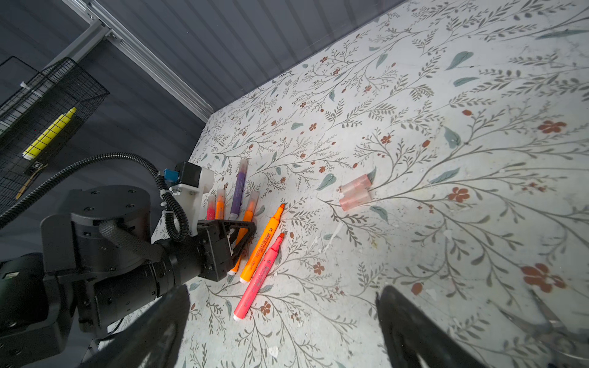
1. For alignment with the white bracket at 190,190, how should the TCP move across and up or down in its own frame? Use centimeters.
12.5 centimeters to the left and 4.1 centimeters down
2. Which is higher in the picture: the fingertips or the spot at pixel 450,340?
the fingertips
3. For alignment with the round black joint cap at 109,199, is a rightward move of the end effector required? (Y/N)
N
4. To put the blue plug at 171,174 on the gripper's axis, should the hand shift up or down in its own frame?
down
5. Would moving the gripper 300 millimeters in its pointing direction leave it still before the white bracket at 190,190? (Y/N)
N
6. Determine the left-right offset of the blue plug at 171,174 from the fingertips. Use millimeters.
145 millimeters to the left
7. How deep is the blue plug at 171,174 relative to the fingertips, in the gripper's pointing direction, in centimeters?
about 17.1 centimeters
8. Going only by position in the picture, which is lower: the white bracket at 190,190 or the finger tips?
the finger tips
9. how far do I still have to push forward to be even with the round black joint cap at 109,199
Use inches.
about 3.7 inches
